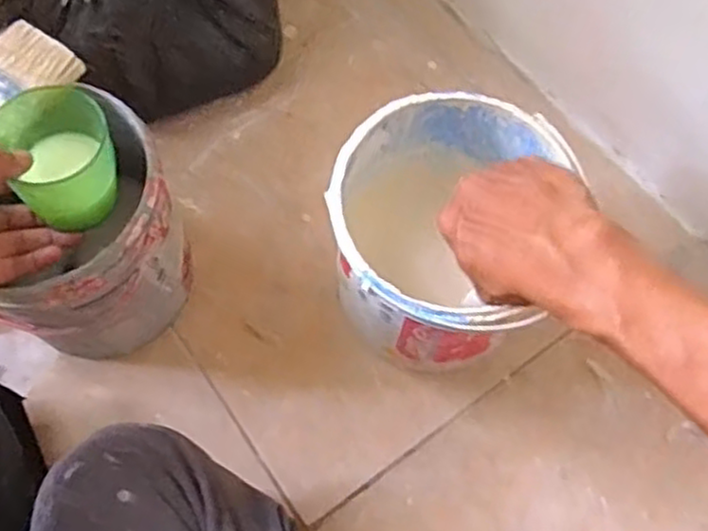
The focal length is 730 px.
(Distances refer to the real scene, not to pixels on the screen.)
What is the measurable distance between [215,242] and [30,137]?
0.738 feet

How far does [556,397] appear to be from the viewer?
0.656m

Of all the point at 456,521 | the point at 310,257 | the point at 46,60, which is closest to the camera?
the point at 46,60

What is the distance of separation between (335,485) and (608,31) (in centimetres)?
47.5

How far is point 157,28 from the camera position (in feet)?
2.186

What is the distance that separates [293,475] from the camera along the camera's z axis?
62.9 centimetres

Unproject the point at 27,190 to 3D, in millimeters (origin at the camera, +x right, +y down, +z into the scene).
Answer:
(-212, -49, 461)

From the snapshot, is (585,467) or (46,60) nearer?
(46,60)

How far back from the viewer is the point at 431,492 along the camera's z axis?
62.7 cm

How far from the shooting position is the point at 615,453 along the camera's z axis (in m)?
0.635

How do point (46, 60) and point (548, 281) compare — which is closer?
point (548, 281)

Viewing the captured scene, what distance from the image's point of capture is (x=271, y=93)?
75.9 centimetres

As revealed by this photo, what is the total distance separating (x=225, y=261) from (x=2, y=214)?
232 mm

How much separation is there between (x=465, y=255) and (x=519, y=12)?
40.7 centimetres

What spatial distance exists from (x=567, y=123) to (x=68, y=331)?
517mm

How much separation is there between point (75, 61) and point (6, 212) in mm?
127

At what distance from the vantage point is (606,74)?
702 millimetres

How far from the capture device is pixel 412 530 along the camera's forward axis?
617 millimetres

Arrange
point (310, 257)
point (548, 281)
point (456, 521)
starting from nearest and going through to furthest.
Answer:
1. point (548, 281)
2. point (456, 521)
3. point (310, 257)

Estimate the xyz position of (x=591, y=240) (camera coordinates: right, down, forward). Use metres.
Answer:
(0.117, -0.012, 0.367)

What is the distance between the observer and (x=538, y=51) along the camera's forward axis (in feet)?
2.426

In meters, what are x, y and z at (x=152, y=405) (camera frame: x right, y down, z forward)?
(-0.181, 0.126, 0.643)
